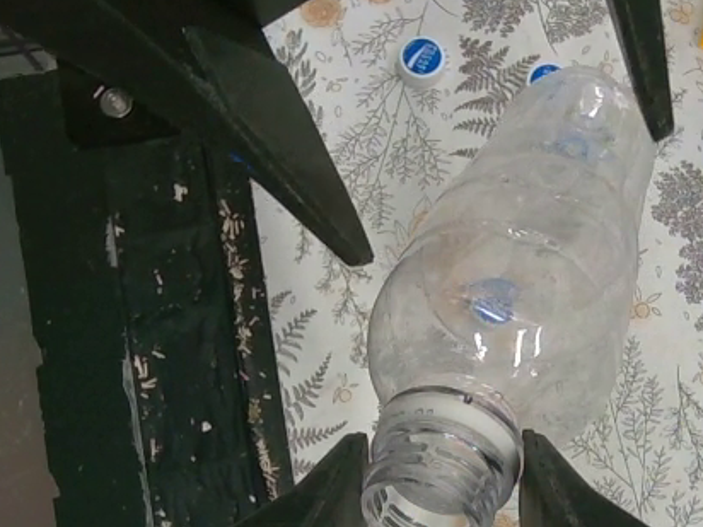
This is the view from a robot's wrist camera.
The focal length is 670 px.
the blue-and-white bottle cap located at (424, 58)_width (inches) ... 1.2
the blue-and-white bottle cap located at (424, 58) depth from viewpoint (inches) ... 16.6
